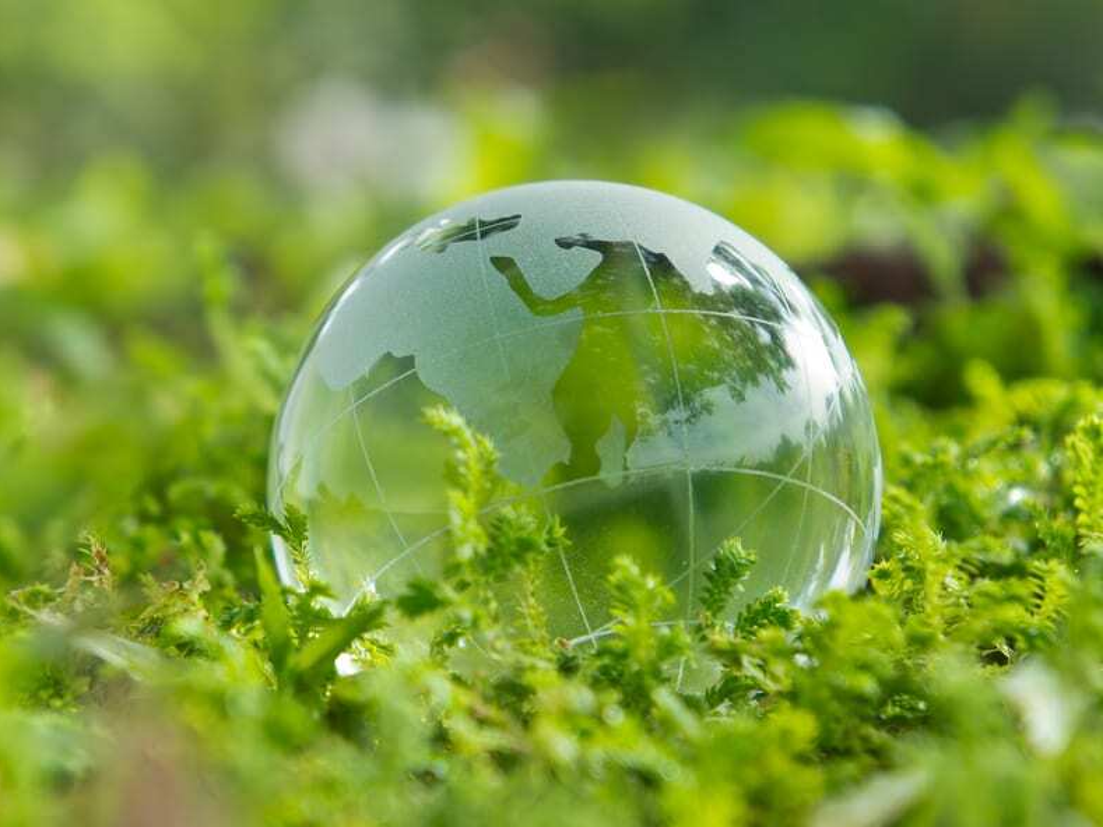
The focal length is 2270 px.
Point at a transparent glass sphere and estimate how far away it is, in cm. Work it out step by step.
Location: (583, 400)
Opposite edges: (294, 379), (873, 421)
Apparent size = √((873 − 294)² + (421 − 379)²) = 581 px
Real size ≈ 5.2 cm
Depth = focal length × real size / apparent size = 2270 × 5.2 / 581 = 20.3 cm
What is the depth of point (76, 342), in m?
0.386
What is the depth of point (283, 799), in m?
0.173
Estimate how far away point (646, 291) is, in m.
0.206
